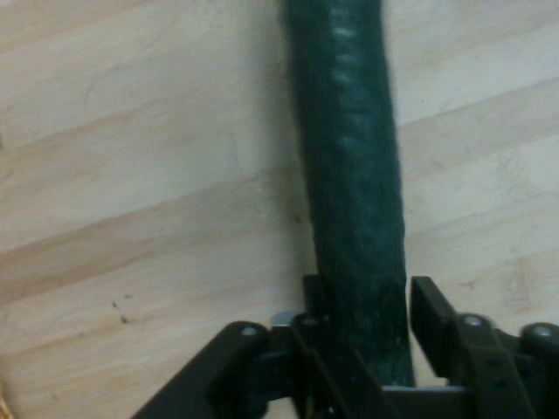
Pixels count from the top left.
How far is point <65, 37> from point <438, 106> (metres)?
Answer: 0.185 metres
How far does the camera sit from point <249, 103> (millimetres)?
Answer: 255 millimetres
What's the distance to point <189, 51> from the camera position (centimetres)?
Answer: 25.9 centimetres
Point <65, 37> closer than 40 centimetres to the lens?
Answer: yes
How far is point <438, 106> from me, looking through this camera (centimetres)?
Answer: 24.9 centimetres
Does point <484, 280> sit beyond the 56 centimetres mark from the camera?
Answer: no
